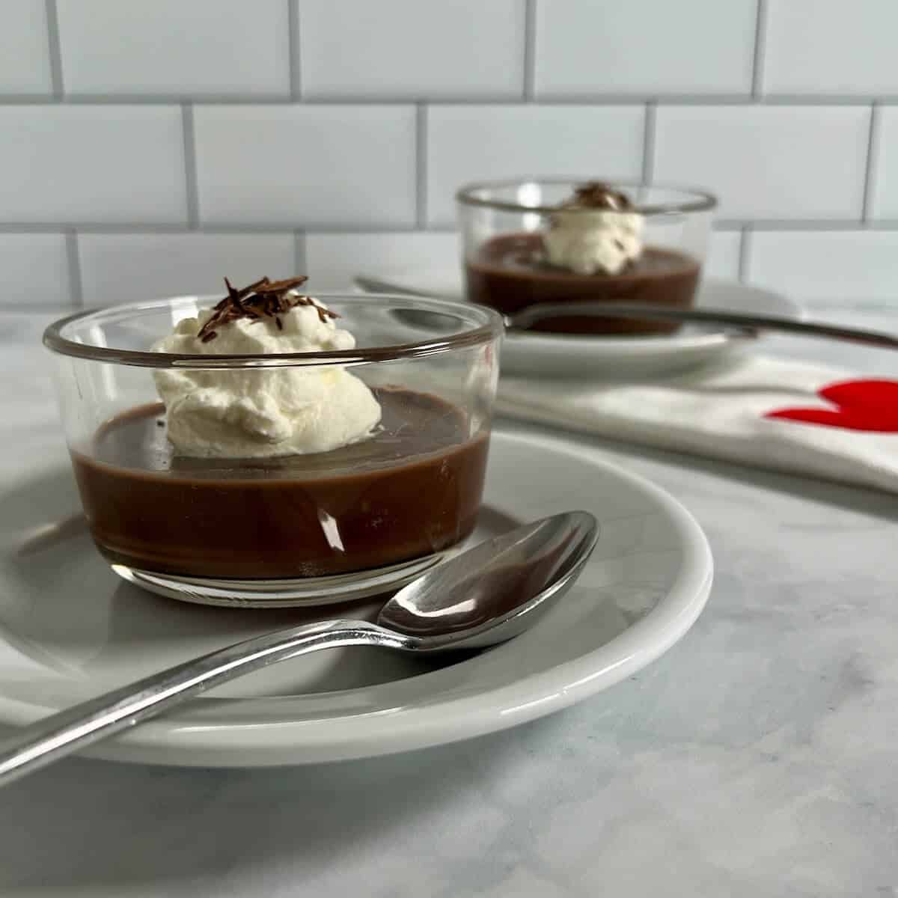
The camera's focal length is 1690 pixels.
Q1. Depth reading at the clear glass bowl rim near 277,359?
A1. approximately 13.3 in

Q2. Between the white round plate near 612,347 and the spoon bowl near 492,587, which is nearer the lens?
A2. the spoon bowl

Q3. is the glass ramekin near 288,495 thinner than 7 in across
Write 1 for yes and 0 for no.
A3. 1

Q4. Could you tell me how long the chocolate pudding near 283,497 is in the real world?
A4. approximately 3.3 in

